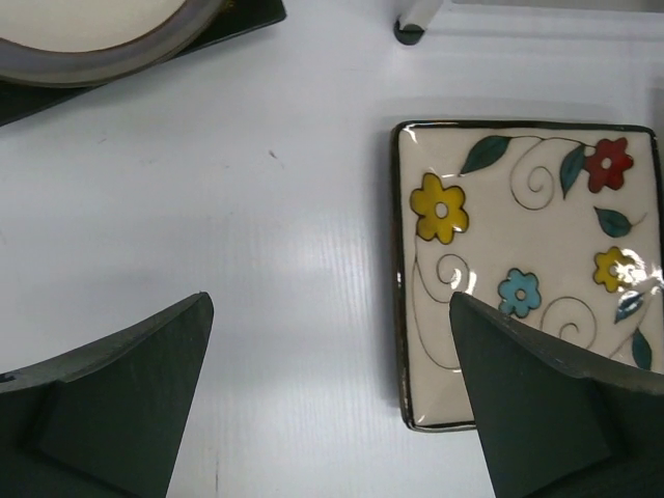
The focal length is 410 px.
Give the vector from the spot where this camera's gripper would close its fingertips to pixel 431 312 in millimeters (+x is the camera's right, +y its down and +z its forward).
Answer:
(68, 22, 129)

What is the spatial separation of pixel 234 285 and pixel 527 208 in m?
0.217

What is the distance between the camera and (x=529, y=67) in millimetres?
321

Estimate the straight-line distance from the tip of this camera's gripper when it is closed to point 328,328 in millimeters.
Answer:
147

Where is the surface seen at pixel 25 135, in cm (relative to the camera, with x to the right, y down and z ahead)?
(-20.4, -7.9, 26.5)

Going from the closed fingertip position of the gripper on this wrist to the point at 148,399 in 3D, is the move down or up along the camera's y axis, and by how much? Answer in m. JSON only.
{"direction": "down", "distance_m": 0.018}

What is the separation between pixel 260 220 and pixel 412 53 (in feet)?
0.562

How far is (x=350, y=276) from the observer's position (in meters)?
0.295

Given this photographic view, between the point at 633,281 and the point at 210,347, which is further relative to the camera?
the point at 633,281

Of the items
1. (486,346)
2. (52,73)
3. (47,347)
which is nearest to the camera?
(486,346)

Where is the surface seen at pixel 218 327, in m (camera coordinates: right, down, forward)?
(-0.080, 0.050, 0.280)

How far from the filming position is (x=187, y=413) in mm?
127

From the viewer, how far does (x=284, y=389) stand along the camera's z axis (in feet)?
0.939

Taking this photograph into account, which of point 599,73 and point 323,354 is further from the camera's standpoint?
point 599,73

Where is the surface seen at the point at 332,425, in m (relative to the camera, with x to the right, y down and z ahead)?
(-0.001, 0.122, 0.291)

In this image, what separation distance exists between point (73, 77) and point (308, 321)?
8.15 inches

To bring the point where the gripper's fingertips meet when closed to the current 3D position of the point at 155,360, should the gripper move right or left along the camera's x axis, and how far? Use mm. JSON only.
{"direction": "left", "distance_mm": 44}

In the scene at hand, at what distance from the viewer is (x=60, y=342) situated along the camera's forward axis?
0.869 ft

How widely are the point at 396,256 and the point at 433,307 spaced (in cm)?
4.4

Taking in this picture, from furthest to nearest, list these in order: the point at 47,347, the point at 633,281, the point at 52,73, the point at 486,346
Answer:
1. the point at 633,281
2. the point at 47,347
3. the point at 52,73
4. the point at 486,346

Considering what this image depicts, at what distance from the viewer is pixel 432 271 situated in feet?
0.917

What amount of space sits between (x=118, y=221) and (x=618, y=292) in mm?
365

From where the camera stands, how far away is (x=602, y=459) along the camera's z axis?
66mm

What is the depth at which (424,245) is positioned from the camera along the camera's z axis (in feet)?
0.913

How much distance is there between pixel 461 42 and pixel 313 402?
0.294m

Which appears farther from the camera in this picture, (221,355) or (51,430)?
(221,355)

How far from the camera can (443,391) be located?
27.6 cm
